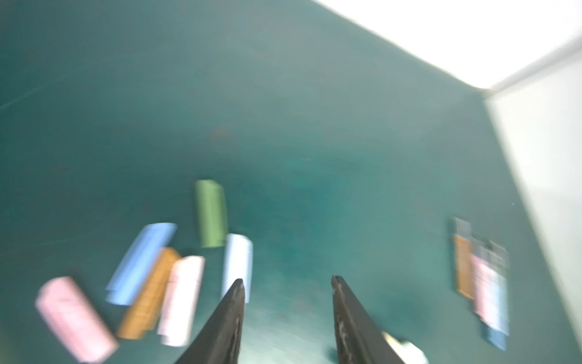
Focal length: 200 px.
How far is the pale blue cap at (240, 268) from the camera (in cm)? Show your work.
Physical size: about 2.9 cm
Endpoints: (223, 267), (252, 269)
Size in the image = sqrt((252 - 223)^2 + (269 - 267)^2) = 29 px
Distance = focal length * physical size / size in the image = 200 * 2.9 / 29 = 20.0 cm
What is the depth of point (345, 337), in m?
0.076
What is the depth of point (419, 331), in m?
0.259
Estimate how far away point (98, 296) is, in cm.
15.0
